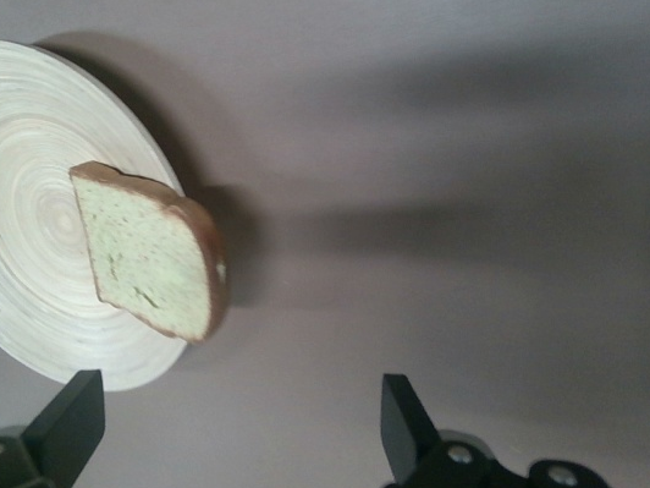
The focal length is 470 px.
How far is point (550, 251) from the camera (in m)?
0.278
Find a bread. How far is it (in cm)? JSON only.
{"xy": [154, 241], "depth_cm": 31.6}
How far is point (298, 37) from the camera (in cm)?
28.9
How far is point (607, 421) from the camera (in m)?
0.302
